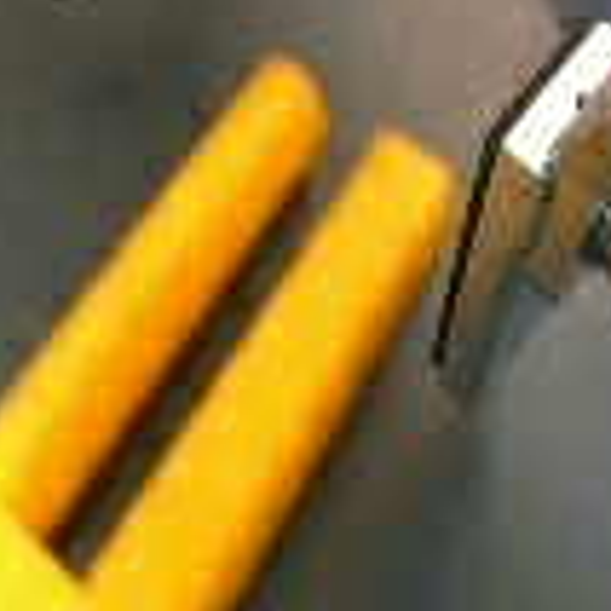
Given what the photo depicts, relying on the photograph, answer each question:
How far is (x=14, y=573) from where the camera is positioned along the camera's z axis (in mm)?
113

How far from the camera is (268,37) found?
7.08 inches

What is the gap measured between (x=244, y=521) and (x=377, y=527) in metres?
0.02

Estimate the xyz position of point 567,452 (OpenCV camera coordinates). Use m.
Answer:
(0.040, 0.017, 0.144)

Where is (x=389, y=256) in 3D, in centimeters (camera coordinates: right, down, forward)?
(1.2, -0.6, 14.0)

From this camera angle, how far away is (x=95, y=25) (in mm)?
179

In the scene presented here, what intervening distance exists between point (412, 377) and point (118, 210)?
5.6 cm

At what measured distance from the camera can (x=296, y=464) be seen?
12.7 cm

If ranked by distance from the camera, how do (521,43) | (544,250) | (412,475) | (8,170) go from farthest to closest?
(521,43)
(8,170)
(412,475)
(544,250)

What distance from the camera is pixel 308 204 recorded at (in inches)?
6.37

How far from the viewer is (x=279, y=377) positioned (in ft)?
0.42

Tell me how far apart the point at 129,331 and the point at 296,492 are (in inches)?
1.20

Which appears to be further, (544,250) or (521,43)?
(521,43)

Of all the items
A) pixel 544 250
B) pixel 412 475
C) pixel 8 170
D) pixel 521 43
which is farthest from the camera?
pixel 521 43

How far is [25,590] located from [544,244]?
0.242 ft

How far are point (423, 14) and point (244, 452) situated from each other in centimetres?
9.2

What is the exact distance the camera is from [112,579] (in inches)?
4.50

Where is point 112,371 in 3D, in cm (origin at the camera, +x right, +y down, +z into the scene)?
(-2.8, 0.7, 13.0)

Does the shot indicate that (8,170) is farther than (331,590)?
Yes

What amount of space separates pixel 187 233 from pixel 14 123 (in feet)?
0.16

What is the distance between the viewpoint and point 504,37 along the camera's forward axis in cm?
18.4

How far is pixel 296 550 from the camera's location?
13.3 cm

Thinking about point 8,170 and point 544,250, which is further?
point 8,170
